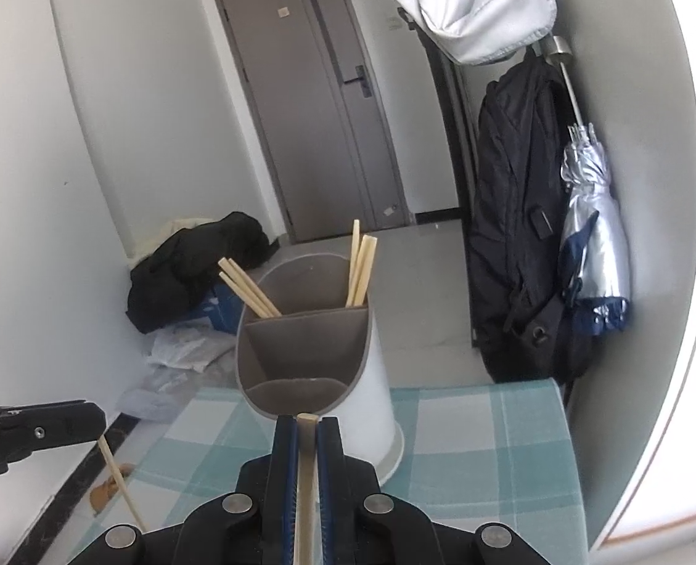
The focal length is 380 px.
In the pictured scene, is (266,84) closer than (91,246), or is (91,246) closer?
(91,246)

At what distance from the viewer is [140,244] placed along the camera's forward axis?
131.9 cm

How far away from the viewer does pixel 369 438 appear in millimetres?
267

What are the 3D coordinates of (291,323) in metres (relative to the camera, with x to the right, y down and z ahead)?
(-0.043, 0.031, 0.291)

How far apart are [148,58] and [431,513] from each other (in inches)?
79.85

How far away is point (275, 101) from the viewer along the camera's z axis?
2308 mm

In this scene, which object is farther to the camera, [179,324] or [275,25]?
[275,25]

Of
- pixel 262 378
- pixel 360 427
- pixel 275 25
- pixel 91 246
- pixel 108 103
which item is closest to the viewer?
pixel 360 427

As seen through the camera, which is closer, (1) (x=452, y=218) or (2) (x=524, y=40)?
(2) (x=524, y=40)

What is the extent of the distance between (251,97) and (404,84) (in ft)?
3.28

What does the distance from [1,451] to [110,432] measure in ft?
3.87

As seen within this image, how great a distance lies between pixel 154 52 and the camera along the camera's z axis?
148.8 cm

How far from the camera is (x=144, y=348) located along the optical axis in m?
1.23

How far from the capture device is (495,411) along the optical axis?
335 mm

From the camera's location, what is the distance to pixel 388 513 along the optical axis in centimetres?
7.0

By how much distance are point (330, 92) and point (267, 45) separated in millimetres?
542

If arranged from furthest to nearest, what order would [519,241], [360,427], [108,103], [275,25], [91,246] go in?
[275,25], [108,103], [91,246], [519,241], [360,427]

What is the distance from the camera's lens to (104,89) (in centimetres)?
116.5

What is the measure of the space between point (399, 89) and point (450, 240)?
999mm

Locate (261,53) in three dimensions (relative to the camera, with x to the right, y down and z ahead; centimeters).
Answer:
(-52.4, -155.0, 216.7)

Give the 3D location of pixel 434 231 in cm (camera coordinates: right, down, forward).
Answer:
(53.8, -32.1, 230.1)

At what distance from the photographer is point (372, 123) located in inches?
89.92

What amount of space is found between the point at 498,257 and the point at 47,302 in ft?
3.74
